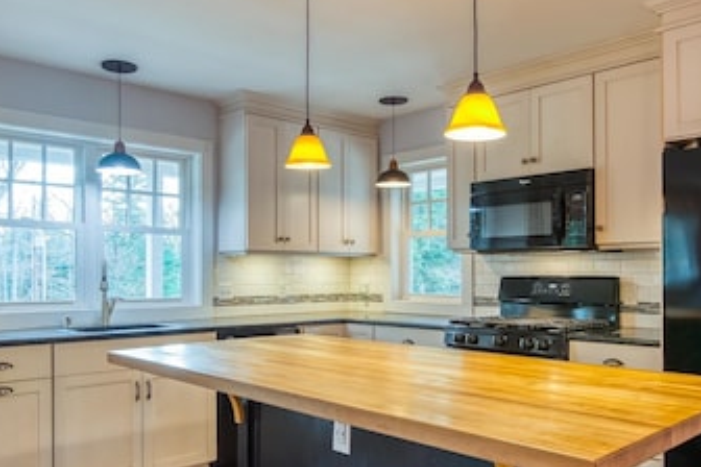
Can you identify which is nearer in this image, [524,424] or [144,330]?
[524,424]

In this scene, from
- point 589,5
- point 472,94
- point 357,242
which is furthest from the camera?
point 357,242

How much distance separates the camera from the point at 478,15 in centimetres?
327

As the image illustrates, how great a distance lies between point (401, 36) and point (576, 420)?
256 centimetres

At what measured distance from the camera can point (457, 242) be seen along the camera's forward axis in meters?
4.48

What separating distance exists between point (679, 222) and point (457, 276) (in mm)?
2063

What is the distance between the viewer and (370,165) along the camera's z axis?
539 centimetres

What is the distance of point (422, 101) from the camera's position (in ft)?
16.0

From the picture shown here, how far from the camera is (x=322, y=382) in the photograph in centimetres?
188

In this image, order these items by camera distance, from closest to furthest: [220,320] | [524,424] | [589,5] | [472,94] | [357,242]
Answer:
1. [524,424]
2. [472,94]
3. [589,5]
4. [220,320]
5. [357,242]

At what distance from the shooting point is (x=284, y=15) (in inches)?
127

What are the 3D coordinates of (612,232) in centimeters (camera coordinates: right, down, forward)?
(141, 0, 367)

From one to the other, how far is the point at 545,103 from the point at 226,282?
8.00ft

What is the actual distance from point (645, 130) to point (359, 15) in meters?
1.59

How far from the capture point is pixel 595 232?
3.72m

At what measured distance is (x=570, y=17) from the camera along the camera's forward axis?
10.8ft

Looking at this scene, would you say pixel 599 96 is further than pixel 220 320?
No

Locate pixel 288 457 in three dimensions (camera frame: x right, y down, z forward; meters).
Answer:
(-0.21, 0.75, 2.29)

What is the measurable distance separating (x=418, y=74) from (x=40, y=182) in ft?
7.73

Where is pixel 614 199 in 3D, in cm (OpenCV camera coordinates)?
(141, -18, 366)

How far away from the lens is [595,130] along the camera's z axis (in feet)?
12.2

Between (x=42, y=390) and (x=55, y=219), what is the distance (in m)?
1.15

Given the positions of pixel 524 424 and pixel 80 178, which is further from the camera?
pixel 80 178
